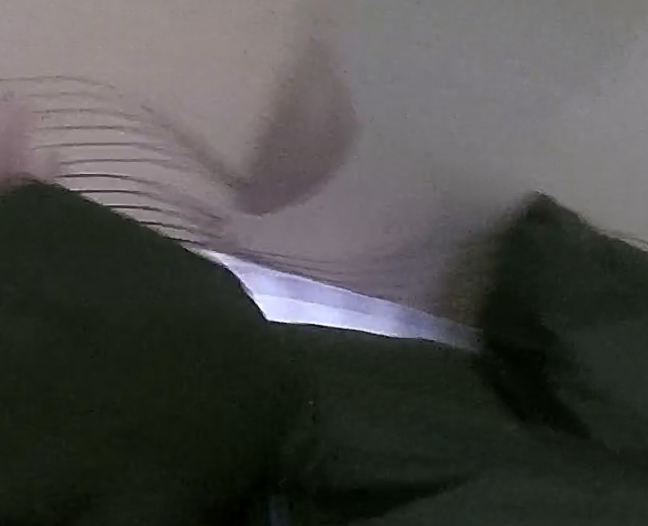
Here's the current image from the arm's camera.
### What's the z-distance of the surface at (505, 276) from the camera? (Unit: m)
0.277 m, roughly.

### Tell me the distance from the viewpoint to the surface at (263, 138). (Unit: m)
0.286 m or so.

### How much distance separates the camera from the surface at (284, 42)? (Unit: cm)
26.6 cm.

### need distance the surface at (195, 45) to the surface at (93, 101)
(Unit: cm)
That's roughly 5.0 cm.

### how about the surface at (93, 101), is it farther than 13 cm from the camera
Yes.

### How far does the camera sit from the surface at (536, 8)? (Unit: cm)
24.3 cm from the camera.

